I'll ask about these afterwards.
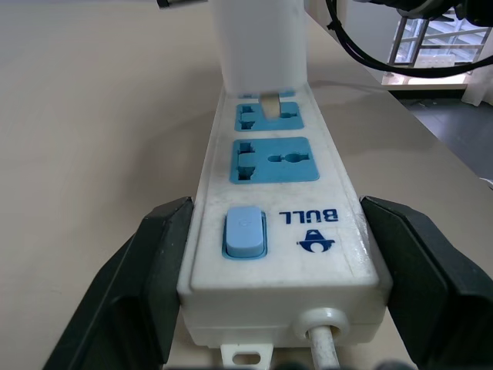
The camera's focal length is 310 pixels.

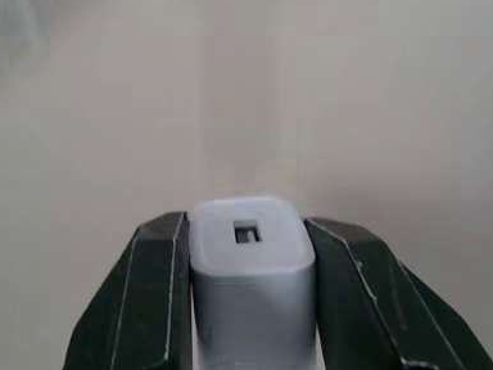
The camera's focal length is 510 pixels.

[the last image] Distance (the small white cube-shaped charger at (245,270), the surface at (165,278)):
1.7 centimeters
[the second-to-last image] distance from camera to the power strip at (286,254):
8.5 centimeters
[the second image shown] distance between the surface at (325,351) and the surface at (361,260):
1.9 centimeters
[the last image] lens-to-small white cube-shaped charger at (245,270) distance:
8.5 centimeters
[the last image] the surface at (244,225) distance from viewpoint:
9.6 centimeters
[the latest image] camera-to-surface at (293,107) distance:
18.3 centimeters
